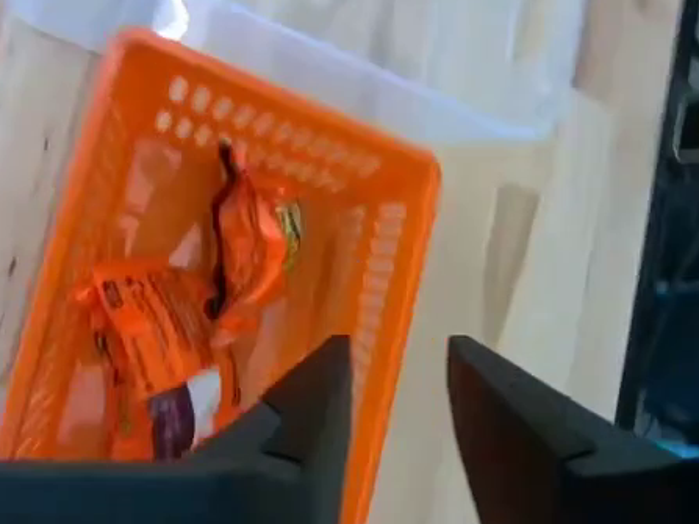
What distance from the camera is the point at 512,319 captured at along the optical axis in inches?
11.06

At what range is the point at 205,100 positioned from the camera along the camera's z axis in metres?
0.158

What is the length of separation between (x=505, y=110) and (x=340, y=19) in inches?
4.09

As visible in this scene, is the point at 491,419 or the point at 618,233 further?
the point at 618,233

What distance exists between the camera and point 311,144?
175mm

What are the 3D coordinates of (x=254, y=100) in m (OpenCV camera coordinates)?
(-0.029, -0.048, 0.154)

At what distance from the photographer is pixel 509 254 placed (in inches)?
10.95

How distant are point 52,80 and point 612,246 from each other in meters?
0.311

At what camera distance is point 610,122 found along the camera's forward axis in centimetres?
31.5

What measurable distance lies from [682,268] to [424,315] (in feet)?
0.697

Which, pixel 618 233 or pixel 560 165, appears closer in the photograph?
pixel 560 165

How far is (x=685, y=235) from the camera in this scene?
0.333 metres

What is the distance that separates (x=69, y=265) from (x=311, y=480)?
0.110m

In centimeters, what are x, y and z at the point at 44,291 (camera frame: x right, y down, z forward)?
(-7.6, 0.7, 12.8)

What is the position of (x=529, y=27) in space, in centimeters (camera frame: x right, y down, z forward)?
(10.0, -13.0, 28.0)

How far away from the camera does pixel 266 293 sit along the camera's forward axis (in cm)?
18.9

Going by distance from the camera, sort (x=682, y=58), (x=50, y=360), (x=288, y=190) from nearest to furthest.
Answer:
1. (x=50, y=360)
2. (x=288, y=190)
3. (x=682, y=58)

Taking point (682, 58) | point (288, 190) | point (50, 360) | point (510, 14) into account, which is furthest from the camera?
point (682, 58)

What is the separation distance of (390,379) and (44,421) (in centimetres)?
11.4

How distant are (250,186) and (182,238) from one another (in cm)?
3.4

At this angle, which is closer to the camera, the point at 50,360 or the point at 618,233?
the point at 50,360

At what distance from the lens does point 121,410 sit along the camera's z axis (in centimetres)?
17.2

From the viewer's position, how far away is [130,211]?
188mm
